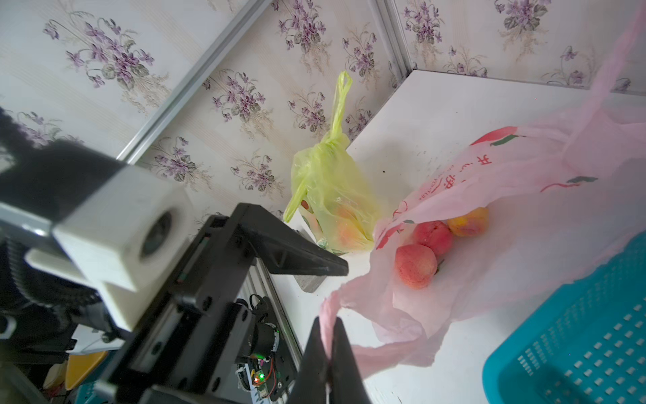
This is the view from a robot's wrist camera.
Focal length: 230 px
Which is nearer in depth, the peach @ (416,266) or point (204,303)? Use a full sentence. Between the peach @ (416,266) and point (204,303), the lens is nearest to point (204,303).
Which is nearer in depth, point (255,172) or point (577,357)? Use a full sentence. Between point (255,172) and point (577,357), the lens is nearest to point (577,357).
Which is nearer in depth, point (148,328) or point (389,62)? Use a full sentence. Between point (148,328) and point (389,62), the lens is nearest to point (148,328).
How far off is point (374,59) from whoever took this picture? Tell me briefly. From the lens, point (374,59) is about 27.0 in away.
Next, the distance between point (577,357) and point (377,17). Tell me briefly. The estimated distance from point (377,17) to point (577,357) is 29.8 in.
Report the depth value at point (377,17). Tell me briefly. Judging by eye, point (377,17) is 24.7 in from the camera.
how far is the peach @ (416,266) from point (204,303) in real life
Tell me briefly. Point (204,303) and the peach @ (416,266) are 11.9 in apart.
